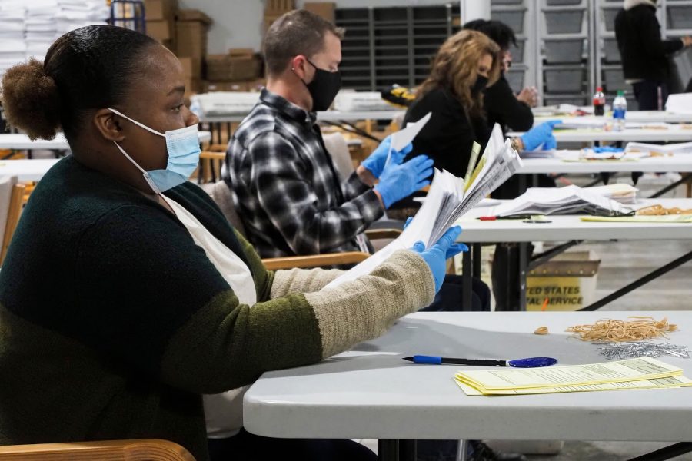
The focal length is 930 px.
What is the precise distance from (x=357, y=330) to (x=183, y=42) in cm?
1095

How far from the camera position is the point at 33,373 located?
1.16m

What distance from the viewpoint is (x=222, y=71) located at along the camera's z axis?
11680mm

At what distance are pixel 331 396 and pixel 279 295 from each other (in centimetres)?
61

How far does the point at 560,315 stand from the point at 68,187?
0.78 meters

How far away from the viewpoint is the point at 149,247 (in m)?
1.13

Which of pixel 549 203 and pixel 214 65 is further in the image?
pixel 214 65

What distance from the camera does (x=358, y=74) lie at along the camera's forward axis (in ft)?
39.1

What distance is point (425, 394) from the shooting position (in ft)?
3.52

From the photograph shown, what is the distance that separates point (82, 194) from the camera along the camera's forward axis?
1.18 metres

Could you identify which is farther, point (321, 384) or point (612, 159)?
point (612, 159)

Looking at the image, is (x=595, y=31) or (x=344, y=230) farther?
(x=595, y=31)

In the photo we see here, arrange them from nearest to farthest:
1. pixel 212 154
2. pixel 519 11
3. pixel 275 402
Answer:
1. pixel 275 402
2. pixel 212 154
3. pixel 519 11

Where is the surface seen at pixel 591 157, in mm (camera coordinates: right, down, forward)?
(955, -286, 3607)

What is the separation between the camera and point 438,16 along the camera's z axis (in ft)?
39.1

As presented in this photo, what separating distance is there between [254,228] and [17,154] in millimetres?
4750

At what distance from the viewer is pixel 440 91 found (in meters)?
3.78

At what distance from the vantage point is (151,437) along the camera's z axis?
3.96ft

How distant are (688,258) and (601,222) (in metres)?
0.62

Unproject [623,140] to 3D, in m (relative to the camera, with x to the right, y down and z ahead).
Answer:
(1.36, -0.44, 4.56)

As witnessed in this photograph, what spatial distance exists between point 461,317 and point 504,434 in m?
0.47

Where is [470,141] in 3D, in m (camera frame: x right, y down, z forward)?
(0.51, -0.36, 3.76)

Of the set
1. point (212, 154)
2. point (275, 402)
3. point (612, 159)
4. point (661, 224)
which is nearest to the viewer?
point (275, 402)
